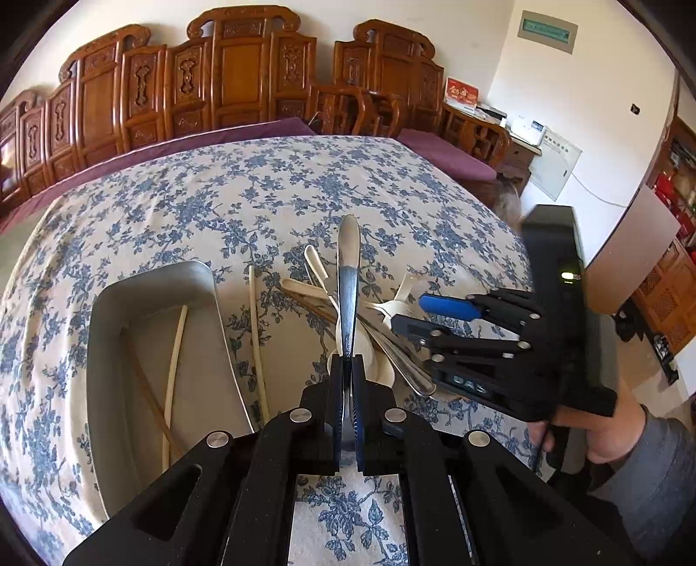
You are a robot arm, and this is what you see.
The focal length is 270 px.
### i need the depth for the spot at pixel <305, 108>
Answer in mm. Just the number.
1044

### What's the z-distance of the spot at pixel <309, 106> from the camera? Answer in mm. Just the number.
1024

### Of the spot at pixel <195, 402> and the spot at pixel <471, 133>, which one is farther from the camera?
spot at pixel <471, 133>

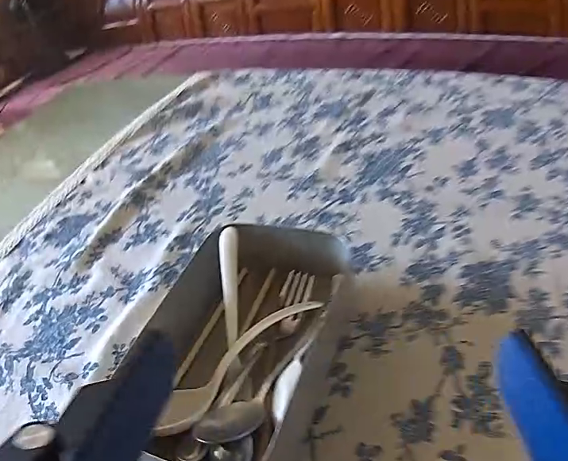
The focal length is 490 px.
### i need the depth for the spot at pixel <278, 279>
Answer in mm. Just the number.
422

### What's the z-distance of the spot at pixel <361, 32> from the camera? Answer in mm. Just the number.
1355

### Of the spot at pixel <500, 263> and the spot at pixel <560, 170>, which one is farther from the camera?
spot at pixel <560, 170>

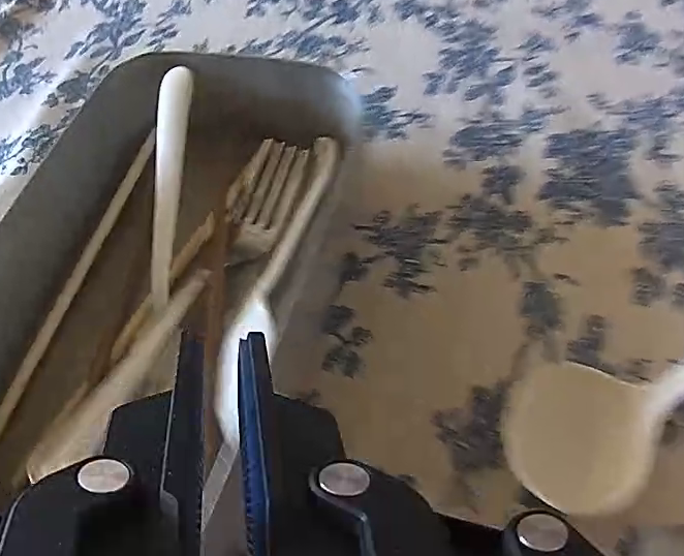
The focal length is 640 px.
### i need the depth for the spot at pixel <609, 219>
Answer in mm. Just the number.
272

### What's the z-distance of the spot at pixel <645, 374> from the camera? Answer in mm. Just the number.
230

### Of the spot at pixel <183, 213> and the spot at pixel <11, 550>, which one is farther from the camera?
spot at pixel <183, 213>

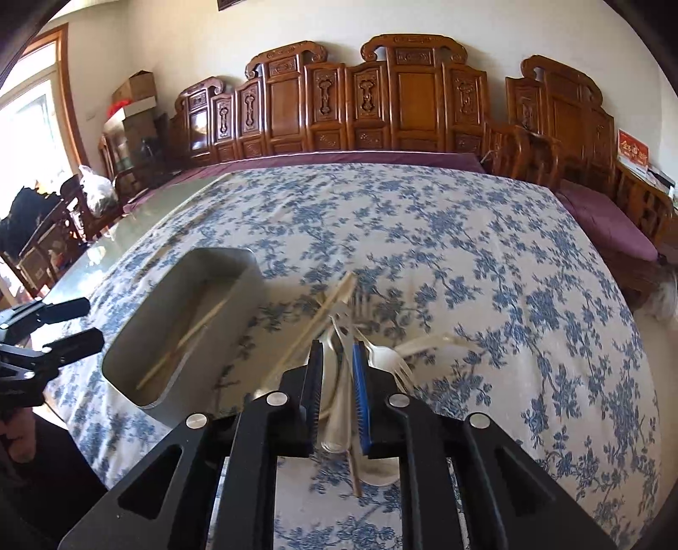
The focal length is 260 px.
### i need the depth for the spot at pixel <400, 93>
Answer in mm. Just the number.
982

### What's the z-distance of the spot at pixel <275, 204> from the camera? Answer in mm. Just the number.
507

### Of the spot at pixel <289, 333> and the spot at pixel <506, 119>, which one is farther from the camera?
spot at pixel <506, 119>

